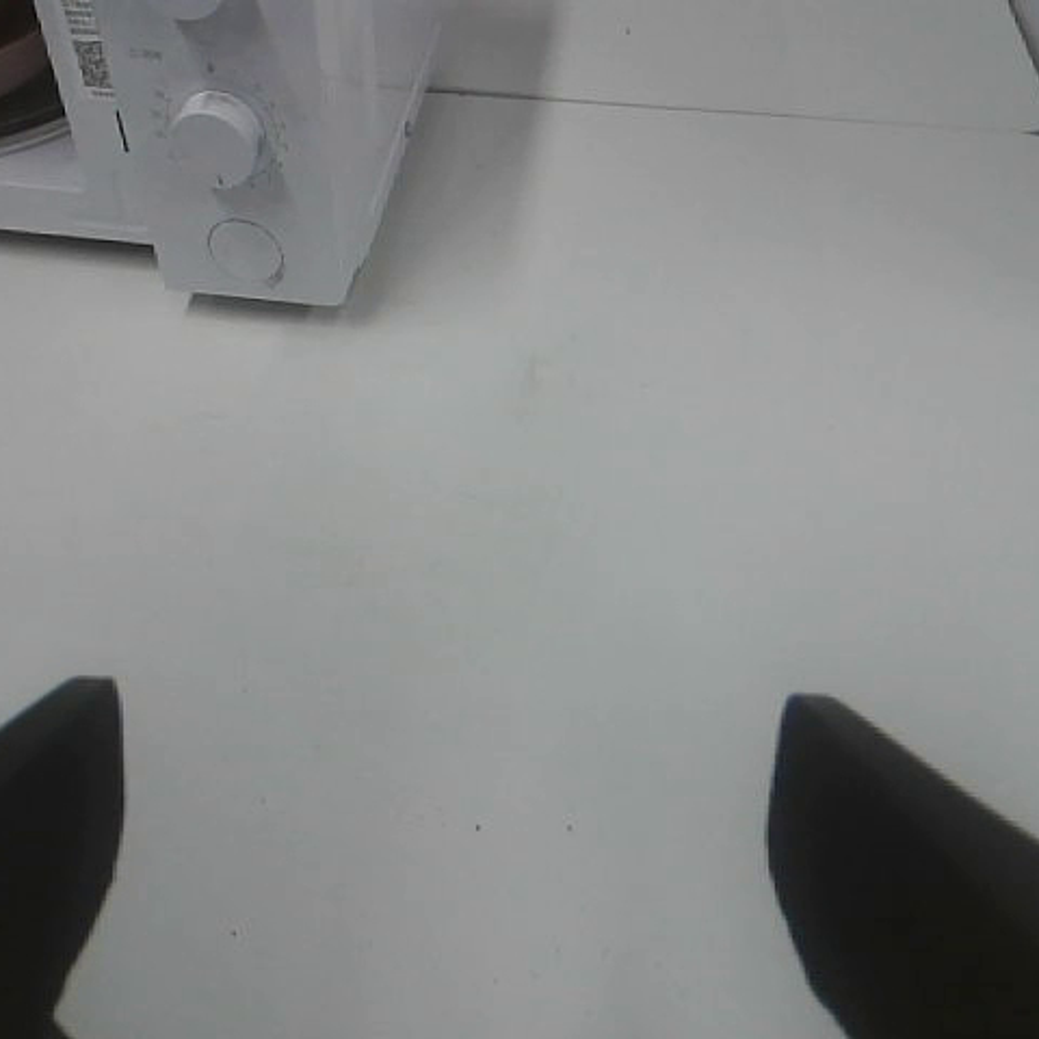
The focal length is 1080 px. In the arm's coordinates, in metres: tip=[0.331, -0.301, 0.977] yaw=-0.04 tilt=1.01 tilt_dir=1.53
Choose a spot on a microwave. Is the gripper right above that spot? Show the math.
Microwave: at (310, 152)
Spot straight below the gripper: below the image
Offset right in the image ≈ -0.058 m
Offset up in the image ≈ 0.348 m
Image right, in the arm's axes = (cos(yaw), sin(yaw)) = (cos(-0.04), sin(-0.04)) = (0.999, -0.040)
Image up, in the arm's axes = (-sin(yaw), cos(yaw)) = (0.040, 0.999)
Move = offset right × image right + offset up × image up = -0.058 × (0.999, -0.040) + 0.348 × (0.040, 0.999) = (-0.044, 0.350) m
Target = tip + move = (0.331, -0.301) + (-0.044, 0.350) = (0.287, 0.049) m
Length of the move = √((-0.044)² + 0.350²) = 0.353 m
Lined up (within 0.02 m)? 0.353 ≥ 0.02, so no
